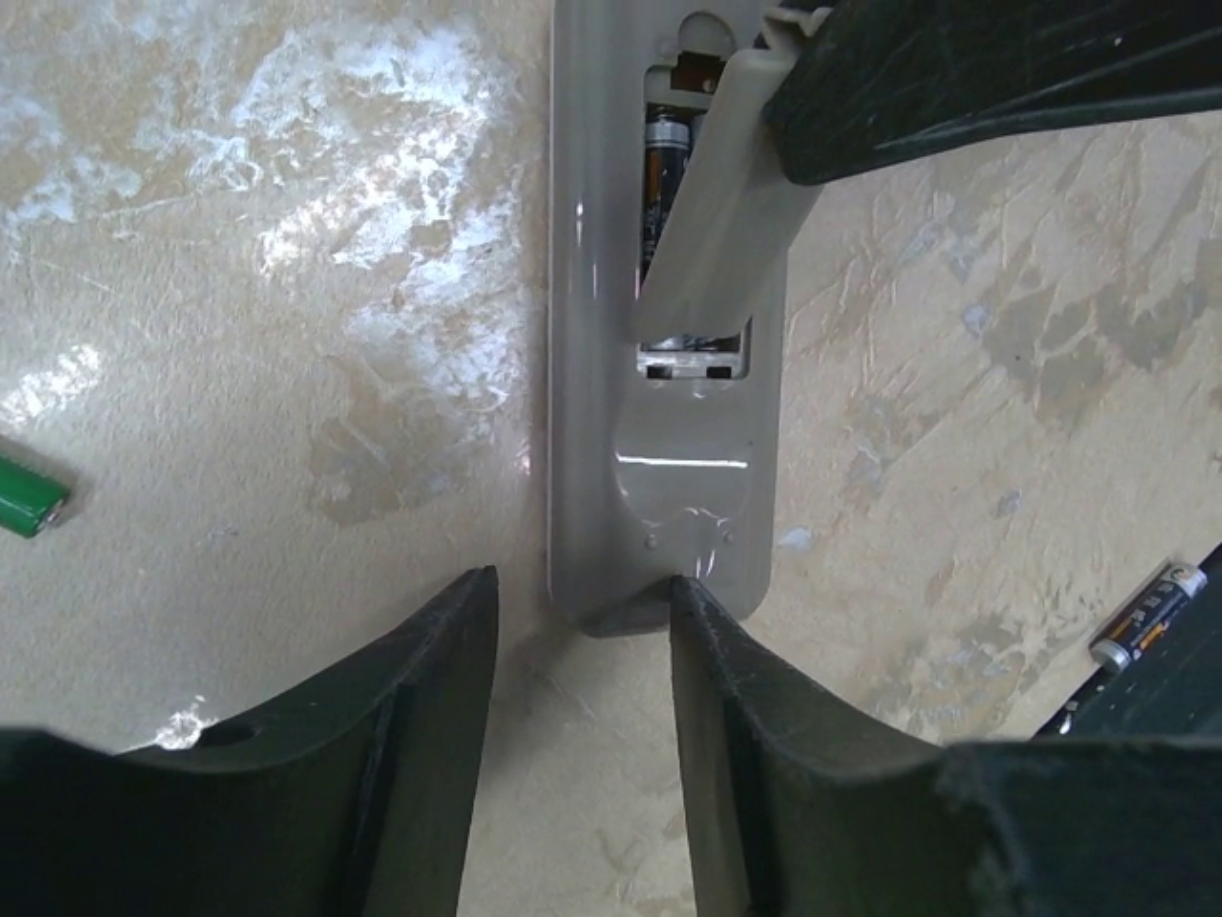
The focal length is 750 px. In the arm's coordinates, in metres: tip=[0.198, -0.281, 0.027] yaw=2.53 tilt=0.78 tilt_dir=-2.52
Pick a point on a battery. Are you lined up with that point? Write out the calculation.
Battery: pixel (31, 497)
Going straight down, the gripper lands at: (582, 587)
Offset right in the picture ≈ -0.093 m
Offset up in the picture ≈ 0.021 m
Picture right, in the arm's axes = (cos(yaw), sin(yaw)) = (cos(2.53), sin(2.53)) = (-0.819, 0.574)
Picture up, in the arm's axes = (-sin(yaw), cos(yaw)) = (-0.574, -0.819)
Move = offset right × picture right + offset up × picture up = -0.093 × (-0.819, 0.574) + 0.021 × (-0.574, -0.819) = (0.064, -0.071) m
New position = tip + move = (0.198, -0.281) + (0.064, -0.071) = (0.262, -0.352) m
Distance to move = √(0.064² + (-0.071)²) = 0.096 m
Lined up (within 0.02 m)? 0.096 ≥ 0.02, so no
